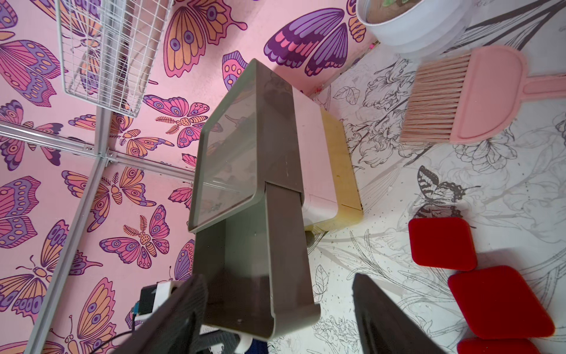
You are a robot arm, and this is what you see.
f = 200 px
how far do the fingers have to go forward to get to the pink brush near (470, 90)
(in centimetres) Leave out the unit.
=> 21.0
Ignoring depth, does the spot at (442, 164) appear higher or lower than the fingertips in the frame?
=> higher
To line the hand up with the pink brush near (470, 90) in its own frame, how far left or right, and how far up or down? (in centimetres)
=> 24.4 right and 6.3 up
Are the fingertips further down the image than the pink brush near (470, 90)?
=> yes
